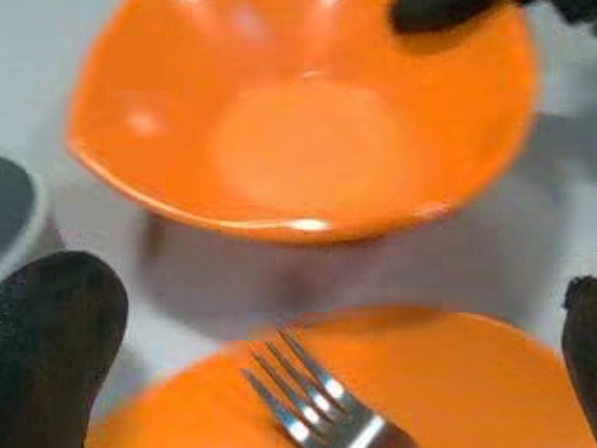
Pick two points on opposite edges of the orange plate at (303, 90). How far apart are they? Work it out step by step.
Physical span ≈ 19.9 cm
Edge pixels: (77, 90), (535, 90)
Span in the image = 535 - 77 = 458 px
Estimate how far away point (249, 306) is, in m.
0.306
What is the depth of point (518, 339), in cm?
25.6
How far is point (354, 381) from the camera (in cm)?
26.1
